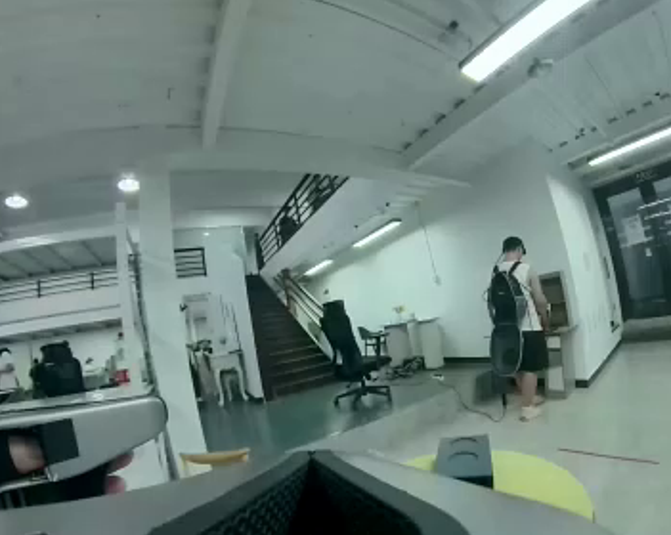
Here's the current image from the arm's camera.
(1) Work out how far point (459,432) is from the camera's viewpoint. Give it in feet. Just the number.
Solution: 7.1
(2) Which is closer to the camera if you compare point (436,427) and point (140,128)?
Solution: point (140,128)
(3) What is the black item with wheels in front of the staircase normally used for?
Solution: It is an office chair, normally used for sitting at a desk.
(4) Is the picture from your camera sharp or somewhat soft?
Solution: It is somewhat soft, with fine details in the background blurred.
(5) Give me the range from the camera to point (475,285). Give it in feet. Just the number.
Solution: 11.5
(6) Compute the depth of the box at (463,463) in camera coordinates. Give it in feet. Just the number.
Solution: 1.9
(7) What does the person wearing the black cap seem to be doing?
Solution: Standing at a cabinet, facing away
